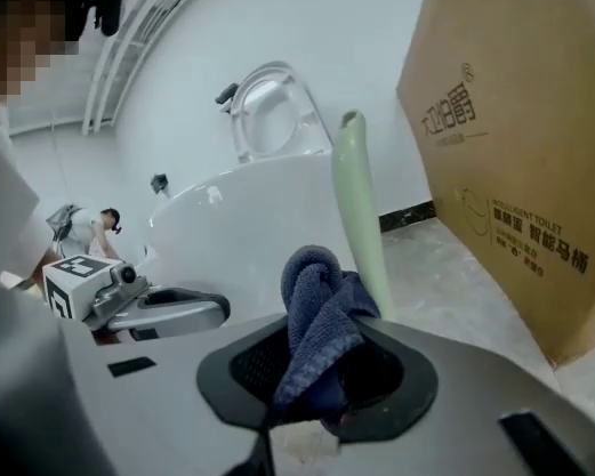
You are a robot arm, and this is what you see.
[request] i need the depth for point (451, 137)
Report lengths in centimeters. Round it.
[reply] approximately 28 cm
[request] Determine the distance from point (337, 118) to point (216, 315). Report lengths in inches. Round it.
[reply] approximately 34 in
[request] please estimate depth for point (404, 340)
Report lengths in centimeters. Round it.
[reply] approximately 6 cm
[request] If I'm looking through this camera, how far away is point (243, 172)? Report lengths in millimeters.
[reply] approximately 200 mm
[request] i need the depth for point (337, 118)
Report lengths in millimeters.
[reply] approximately 686 mm
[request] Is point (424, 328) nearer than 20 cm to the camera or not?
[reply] no
